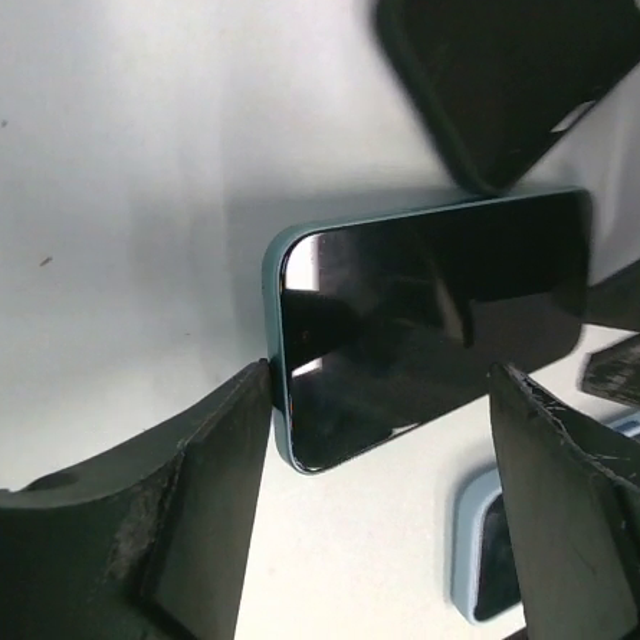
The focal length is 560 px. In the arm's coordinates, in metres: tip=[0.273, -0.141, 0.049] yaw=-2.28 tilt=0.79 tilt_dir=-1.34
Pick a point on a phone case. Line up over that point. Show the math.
Phone case: pixel (505, 42)
Where the gripper would land: (345, 344)
Gap right in the image ≈ 0.064 m
Gap up in the image ≈ 0.088 m
Image right, in the arm's axes = (cos(yaw), sin(yaw)) = (cos(-2.28), sin(-2.28)) = (-0.651, -0.759)
Image up, in the arm's axes = (-sin(yaw), cos(yaw)) = (0.759, -0.651)
Move = gap right · image right + gap up · image up = 0.064 · (-0.651, -0.759) + 0.088 · (0.759, -0.651) = (0.025, -0.106) m
Goal = tip + move = (0.273, -0.141) + (0.025, -0.106) = (0.298, -0.247) m
Distance to move = √(0.025² + (-0.106)²) = 0.109 m
Lined up already (within 0.02 m)? 0.109 ≥ 0.02, so no
